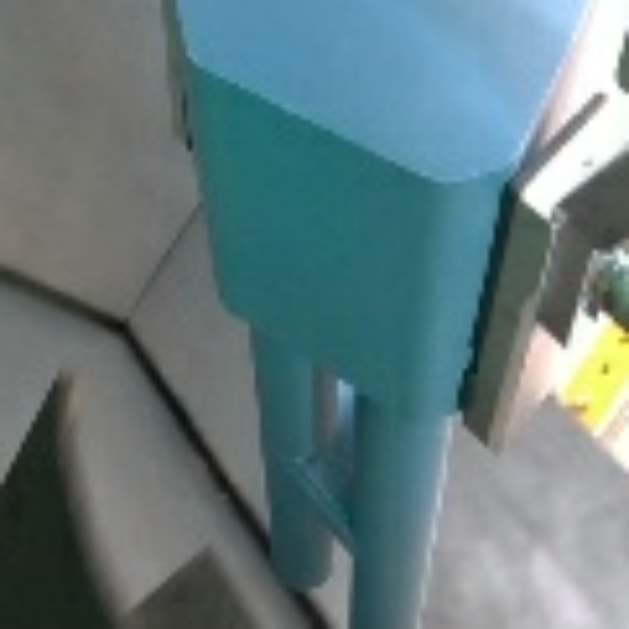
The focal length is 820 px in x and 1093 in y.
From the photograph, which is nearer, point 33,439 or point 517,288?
point 517,288

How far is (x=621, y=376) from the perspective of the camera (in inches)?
21.89

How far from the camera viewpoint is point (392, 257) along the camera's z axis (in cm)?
12.2

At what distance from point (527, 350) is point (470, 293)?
1.1cm

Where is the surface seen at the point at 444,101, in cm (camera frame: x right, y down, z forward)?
(1.8, -2.3, 11.9)

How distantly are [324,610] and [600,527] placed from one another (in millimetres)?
164

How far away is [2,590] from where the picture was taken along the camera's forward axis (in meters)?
0.214

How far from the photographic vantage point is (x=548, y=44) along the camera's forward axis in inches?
4.89

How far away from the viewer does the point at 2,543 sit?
8.54 inches

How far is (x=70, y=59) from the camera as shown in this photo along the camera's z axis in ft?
1.618

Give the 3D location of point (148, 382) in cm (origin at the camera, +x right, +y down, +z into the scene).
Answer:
(-10.3, 3.2, 50.2)

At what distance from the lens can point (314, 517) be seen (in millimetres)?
202

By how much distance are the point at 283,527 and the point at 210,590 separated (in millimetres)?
98

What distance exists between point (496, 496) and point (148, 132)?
0.285 m

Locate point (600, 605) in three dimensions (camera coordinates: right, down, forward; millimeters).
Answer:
(152, 117, 428)

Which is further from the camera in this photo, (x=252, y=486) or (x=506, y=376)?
(x=252, y=486)

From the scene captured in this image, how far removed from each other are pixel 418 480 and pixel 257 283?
0.048m

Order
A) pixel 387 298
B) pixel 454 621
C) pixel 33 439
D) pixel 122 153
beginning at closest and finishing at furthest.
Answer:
pixel 387 298
pixel 33 439
pixel 454 621
pixel 122 153

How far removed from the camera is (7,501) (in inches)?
8.60

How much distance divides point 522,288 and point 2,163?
0.389 m

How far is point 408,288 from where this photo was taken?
123mm

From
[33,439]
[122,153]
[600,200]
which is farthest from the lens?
[122,153]

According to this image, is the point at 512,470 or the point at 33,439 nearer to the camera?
the point at 33,439
